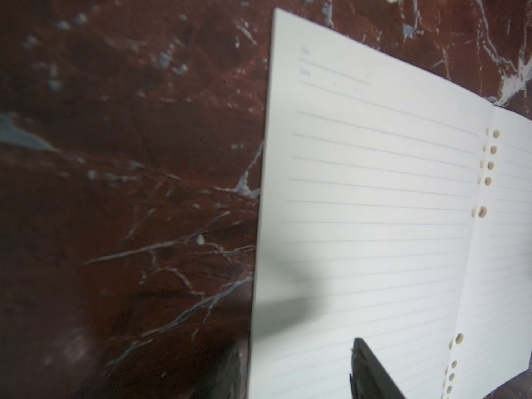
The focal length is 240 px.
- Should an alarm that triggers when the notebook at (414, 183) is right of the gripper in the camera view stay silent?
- No
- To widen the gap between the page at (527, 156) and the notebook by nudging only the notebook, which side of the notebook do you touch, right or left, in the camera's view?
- Right
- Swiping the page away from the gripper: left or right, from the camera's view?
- Right
